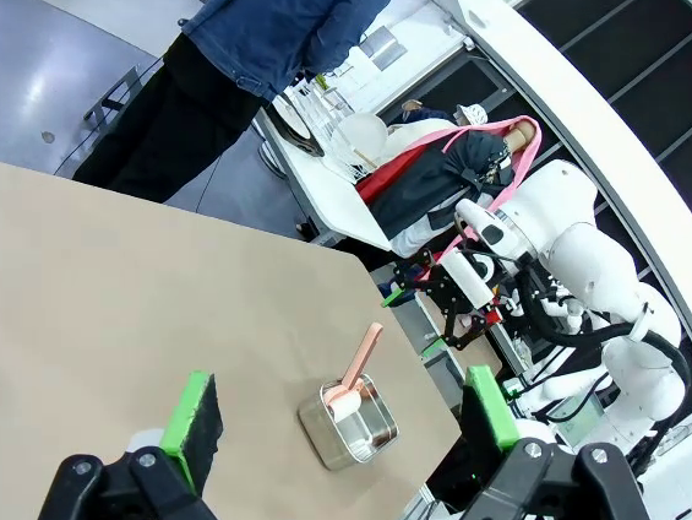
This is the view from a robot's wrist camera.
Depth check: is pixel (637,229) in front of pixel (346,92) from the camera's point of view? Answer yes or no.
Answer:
yes
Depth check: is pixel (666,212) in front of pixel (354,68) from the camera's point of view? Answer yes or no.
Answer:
yes
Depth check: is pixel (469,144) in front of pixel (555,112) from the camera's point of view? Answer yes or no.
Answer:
yes
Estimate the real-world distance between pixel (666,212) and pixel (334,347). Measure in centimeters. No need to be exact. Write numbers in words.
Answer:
three hundred ninety-two centimetres
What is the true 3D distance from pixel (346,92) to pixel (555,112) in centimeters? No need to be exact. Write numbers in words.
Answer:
two hundred forty-eight centimetres
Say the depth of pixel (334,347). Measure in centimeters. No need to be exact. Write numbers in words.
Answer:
eighty-four centimetres
